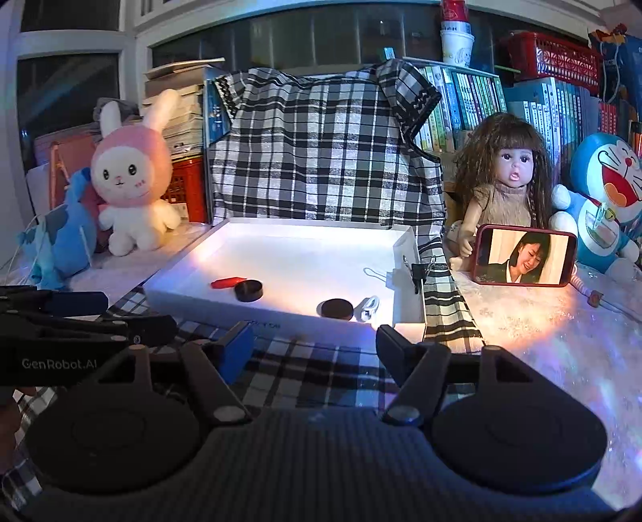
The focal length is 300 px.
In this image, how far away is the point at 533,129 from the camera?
12.24 inches

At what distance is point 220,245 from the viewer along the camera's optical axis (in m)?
0.46

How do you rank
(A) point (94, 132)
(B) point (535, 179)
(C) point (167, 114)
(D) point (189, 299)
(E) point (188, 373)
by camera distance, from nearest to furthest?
(E) point (188, 373) < (D) point (189, 299) < (B) point (535, 179) < (C) point (167, 114) < (A) point (94, 132)

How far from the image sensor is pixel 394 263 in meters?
0.40

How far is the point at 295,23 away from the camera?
2.116ft

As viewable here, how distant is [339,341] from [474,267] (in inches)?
8.47

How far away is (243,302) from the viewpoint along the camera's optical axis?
13.16 inches

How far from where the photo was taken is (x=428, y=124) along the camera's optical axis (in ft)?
1.63

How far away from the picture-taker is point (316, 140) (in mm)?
466

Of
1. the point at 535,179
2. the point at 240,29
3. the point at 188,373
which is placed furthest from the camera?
the point at 240,29

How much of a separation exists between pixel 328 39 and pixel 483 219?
2.044 ft

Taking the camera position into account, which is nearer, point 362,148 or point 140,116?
point 362,148

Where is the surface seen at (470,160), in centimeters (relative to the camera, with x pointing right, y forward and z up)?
(22.4, 38.3, 13.9)

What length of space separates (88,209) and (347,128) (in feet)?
1.62

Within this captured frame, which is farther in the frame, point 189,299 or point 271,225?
point 271,225

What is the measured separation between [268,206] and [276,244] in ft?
0.23

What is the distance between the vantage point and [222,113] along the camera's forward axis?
0.49 m

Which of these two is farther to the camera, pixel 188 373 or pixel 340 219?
pixel 340 219

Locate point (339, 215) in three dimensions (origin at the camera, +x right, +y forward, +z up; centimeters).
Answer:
(3.6, 47.5, 6.2)

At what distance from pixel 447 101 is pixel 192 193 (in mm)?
527

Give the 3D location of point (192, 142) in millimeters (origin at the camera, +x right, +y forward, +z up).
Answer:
(-238, 511, 215)

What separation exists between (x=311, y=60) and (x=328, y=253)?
23.09 inches

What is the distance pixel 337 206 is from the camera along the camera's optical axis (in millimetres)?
477
